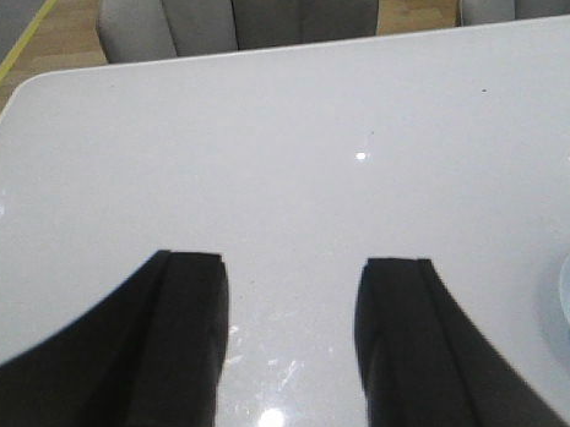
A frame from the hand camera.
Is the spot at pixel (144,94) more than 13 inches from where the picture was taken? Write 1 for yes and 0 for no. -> 1
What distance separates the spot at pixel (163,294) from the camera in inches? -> 4.1
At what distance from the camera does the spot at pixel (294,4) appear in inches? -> 42.6
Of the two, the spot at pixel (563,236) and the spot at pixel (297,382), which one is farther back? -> spot at pixel (563,236)
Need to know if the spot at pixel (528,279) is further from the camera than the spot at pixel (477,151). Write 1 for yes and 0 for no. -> 0
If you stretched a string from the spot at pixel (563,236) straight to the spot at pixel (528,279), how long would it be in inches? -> 2.6
